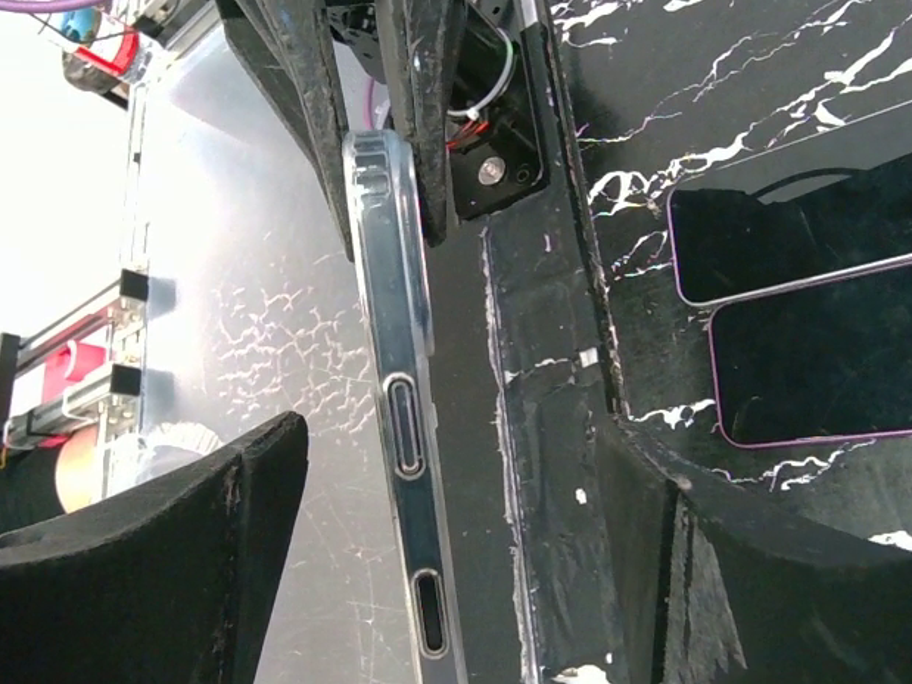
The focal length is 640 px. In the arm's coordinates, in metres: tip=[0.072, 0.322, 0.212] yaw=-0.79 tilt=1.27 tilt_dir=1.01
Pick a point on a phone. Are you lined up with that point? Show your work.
Phone: pixel (911, 183)
Going straight down, the gripper lands at: (708, 490)
Offset right in the image: about 0.106 m
Offset up in the image: about 0.120 m
Image right, in the arm's axes = (cos(yaw), sin(yaw)) = (cos(-0.79), sin(-0.79)) = (0.704, -0.710)
Image up, in the arm's axes = (-sin(yaw), cos(yaw)) = (0.710, 0.704)
Move = offset right * image right + offset up * image up = 0.106 * (0.704, -0.710) + 0.120 * (0.710, 0.704) = (0.160, 0.009) m
Goal = tip + move = (0.072, 0.322) + (0.160, 0.009) = (0.232, 0.331) m
Distance to move = sqrt(0.160^2 + 0.009^2) = 0.160 m
Lined up (within 0.02 m)? 0.160 >= 0.02, so no
